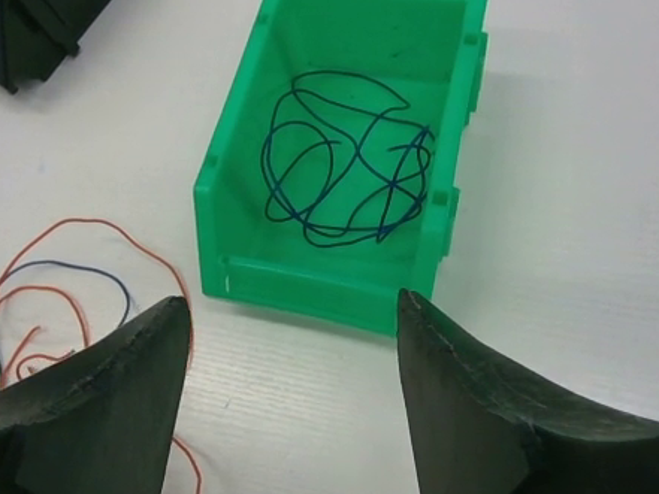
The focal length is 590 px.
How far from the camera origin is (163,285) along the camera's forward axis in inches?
14.04

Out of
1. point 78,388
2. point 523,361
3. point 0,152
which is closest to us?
point 78,388

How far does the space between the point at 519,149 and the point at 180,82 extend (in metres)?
0.234

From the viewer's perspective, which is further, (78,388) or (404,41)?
(404,41)

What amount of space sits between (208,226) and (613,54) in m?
0.273

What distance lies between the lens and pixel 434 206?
0.266 m

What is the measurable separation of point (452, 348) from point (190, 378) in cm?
25.5

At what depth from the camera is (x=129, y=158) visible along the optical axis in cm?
39.4

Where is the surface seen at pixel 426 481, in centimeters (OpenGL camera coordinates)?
(1.9, -4.5, -11.5)

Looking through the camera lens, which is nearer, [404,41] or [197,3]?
[404,41]

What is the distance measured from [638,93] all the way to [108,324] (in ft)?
1.145

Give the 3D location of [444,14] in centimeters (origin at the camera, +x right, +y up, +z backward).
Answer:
(6.2, 12.6, -31.7)

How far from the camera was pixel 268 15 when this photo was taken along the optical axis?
32.2 centimetres

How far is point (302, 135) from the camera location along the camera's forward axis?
0.378 meters

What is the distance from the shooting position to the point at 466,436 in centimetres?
8.4

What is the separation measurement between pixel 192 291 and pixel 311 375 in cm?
8.9

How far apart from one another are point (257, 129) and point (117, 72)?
16.2 centimetres

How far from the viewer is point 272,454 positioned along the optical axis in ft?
1.025

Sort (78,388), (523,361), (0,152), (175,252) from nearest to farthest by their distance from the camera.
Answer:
(78,388) → (523,361) → (175,252) → (0,152)

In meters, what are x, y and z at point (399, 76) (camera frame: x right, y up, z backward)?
(0.045, 0.110, -0.380)

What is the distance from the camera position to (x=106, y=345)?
0.106 meters

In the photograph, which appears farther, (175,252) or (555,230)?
(175,252)

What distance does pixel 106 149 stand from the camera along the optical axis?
0.399 m
